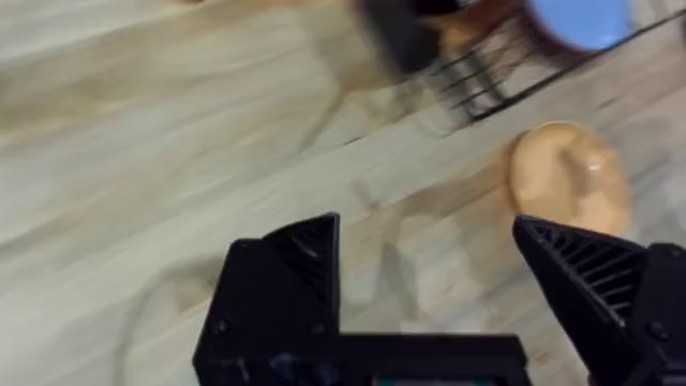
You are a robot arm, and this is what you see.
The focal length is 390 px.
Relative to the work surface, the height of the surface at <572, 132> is two centimetres.
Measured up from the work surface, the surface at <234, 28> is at zero centimetres.
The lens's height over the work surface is forty-four centimetres.
